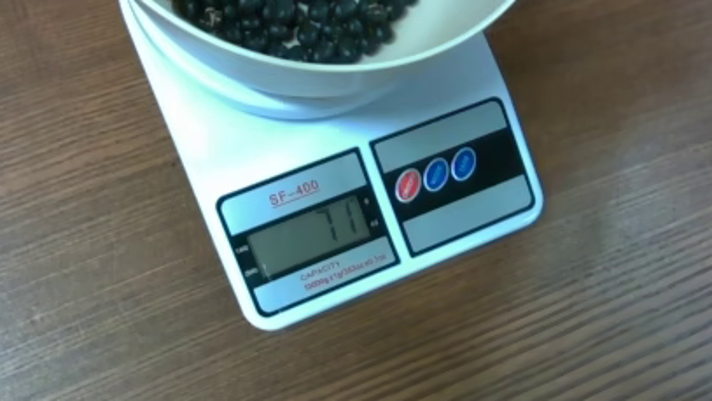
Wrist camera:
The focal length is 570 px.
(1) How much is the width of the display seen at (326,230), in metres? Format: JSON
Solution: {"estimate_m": 0.020}
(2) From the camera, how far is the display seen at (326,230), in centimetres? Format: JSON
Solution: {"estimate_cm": 25.1}
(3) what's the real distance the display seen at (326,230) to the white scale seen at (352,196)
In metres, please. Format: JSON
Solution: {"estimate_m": 0.019}
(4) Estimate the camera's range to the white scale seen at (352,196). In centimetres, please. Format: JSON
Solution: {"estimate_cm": 25.3}
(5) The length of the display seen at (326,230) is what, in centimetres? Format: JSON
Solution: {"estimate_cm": 5.1}
